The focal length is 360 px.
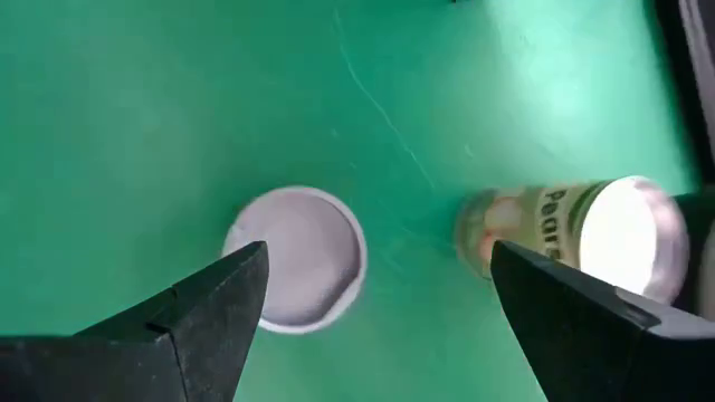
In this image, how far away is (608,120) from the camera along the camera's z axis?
307 mm

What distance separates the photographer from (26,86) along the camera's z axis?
7.19 inches

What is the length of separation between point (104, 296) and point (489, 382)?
251 mm

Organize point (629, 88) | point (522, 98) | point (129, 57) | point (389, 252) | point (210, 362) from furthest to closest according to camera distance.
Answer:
point (629, 88)
point (522, 98)
point (389, 252)
point (129, 57)
point (210, 362)

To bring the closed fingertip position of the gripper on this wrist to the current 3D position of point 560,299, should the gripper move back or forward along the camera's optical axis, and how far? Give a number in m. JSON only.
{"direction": "back", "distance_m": 0.030}

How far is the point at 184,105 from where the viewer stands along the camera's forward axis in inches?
8.10

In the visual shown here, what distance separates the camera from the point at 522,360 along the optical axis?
273 millimetres

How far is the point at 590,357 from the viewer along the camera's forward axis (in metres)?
0.071

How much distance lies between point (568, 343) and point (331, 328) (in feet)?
0.556

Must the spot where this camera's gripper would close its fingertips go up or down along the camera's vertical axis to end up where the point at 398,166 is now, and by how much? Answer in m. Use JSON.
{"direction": "up", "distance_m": 0.041}

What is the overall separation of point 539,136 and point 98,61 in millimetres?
291

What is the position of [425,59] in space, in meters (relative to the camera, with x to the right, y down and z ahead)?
(0.046, -0.098, 0.256)

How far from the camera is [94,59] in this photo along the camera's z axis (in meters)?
0.192

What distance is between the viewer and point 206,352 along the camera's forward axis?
0.235 feet

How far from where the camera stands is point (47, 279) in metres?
0.183

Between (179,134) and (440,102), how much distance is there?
0.169 m

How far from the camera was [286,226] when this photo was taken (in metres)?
0.171

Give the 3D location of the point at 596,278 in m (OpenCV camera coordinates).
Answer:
(0.053, 0.017, 0.081)

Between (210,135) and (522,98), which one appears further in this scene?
(522,98)

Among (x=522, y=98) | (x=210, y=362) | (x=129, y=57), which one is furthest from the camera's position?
(x=522, y=98)

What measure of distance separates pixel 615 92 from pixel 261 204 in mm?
313

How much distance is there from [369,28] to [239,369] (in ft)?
0.728

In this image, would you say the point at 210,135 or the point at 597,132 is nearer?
the point at 210,135

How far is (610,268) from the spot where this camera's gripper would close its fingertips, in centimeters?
12.4

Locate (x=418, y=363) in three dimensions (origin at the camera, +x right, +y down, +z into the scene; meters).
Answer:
(0.040, 0.108, 0.247)

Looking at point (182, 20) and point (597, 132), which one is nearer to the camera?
point (182, 20)

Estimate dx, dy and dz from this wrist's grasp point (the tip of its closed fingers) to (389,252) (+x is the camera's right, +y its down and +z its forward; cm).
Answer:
(0.9, 1.5, 13.4)
